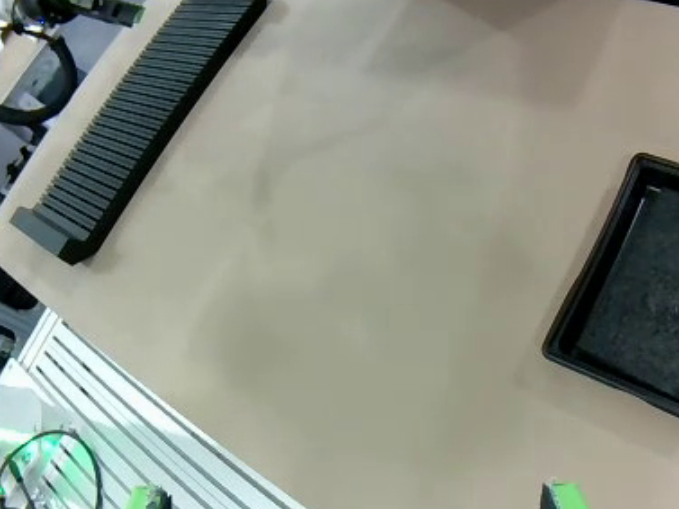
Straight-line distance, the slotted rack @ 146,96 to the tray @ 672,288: 72.6 cm.
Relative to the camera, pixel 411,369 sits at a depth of 53.1 cm.
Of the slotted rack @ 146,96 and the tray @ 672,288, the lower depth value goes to the tray.
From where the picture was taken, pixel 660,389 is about 41.7 cm away.
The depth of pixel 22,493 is 86.1 cm.
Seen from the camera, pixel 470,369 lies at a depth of 50.6 cm.
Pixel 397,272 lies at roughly 58.1 cm from the camera.
